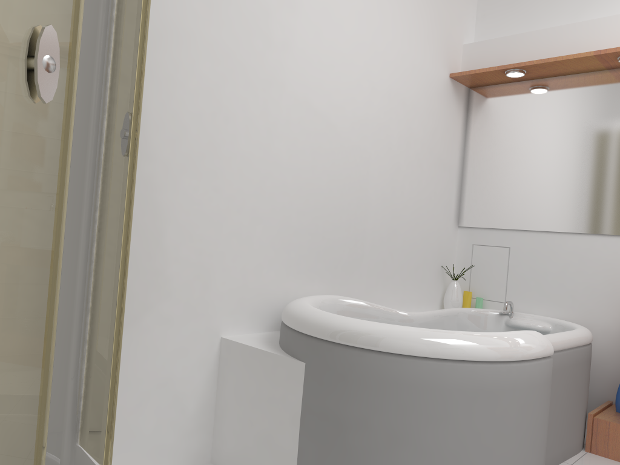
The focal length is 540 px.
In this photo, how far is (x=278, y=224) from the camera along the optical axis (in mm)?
2267

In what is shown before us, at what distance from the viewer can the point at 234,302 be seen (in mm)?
2115

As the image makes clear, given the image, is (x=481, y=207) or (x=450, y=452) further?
(x=481, y=207)

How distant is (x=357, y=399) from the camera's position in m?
1.63

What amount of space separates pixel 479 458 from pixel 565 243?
1.78m

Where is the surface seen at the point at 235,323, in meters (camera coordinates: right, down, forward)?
(-0.29, 0.36, 2.13)

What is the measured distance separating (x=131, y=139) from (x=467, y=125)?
2661mm

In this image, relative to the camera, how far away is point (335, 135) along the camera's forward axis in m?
2.50

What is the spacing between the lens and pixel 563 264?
299cm

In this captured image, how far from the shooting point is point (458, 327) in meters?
2.97

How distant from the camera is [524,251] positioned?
3.14m

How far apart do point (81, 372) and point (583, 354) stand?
2.15 meters

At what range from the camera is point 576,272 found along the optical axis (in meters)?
2.94

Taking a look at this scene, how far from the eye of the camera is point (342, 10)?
2487 mm

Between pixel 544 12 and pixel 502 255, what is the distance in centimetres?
144

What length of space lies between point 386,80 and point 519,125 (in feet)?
3.15

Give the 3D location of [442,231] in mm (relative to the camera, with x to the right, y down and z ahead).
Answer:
(808, -6, 3281)

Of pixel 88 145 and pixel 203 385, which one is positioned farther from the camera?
pixel 203 385

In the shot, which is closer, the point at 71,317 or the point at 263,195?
the point at 71,317

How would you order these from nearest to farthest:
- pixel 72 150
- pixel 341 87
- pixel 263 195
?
pixel 72 150, pixel 263 195, pixel 341 87

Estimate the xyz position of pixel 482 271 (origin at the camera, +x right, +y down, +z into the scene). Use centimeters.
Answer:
(106, 24, 330)

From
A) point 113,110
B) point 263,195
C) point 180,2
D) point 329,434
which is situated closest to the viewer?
point 113,110

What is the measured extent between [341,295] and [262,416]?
848mm
